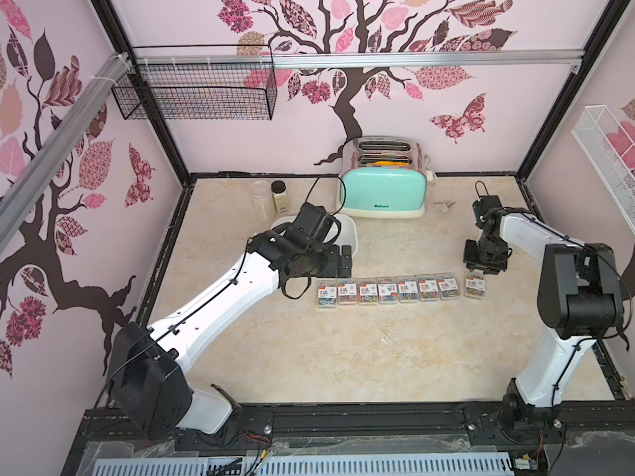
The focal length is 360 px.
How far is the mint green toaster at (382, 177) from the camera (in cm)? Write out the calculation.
Edge pixels: (339, 177), (426, 177)
Real size ≈ 24.4 cm
Size in the image = 426 - 339 = 87 px
Depth = focal length * real size / size in the image = 360 * 24.4 / 87 = 101.0 cm
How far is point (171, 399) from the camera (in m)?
0.424
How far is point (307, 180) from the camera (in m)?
1.228
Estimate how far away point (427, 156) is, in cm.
117.5
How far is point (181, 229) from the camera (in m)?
1.106
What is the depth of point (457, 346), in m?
0.867
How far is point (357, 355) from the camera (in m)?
0.856
